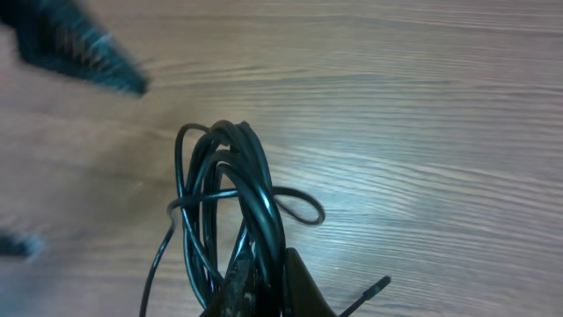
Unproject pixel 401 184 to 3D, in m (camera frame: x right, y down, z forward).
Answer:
(0.149, 0.034, 0.347)

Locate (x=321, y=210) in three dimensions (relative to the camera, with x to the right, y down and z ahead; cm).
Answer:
(5.2, 6.6, 35.2)

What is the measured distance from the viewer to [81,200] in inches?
16.06

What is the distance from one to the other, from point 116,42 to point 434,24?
0.512 m

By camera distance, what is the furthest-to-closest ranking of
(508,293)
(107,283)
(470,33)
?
(470,33)
(107,283)
(508,293)

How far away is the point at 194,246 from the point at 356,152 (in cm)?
25.9

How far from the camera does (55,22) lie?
149 millimetres

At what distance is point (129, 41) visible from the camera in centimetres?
48.7

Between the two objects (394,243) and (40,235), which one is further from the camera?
(40,235)

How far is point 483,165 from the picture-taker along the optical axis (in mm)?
339

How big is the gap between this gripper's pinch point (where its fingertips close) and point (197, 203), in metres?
0.079

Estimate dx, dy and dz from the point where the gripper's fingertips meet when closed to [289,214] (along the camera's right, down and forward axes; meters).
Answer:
(0.014, 0.036, 0.261)

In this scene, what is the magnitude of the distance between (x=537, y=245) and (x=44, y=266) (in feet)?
1.995

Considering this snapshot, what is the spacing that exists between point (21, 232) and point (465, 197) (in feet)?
1.958

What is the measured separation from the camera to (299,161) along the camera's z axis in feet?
1.232

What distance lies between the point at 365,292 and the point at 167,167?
301 millimetres

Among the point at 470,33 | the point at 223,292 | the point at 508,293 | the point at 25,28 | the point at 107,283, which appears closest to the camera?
the point at 223,292

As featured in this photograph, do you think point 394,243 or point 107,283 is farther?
point 107,283

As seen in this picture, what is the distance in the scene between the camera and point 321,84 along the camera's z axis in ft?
1.327

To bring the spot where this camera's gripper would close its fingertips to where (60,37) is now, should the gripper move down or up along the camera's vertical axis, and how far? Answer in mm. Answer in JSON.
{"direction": "up", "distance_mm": 101}

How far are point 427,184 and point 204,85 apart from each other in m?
0.338

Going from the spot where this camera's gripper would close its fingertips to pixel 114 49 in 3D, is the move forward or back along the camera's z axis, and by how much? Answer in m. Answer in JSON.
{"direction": "forward", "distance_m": 0.056}

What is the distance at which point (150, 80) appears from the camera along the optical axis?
45.4cm

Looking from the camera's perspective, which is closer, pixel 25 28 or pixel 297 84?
pixel 25 28

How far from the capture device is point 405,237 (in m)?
0.329

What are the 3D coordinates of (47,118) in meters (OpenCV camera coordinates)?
(-0.381, -0.063, 0.464)

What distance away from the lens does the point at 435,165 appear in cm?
34.8
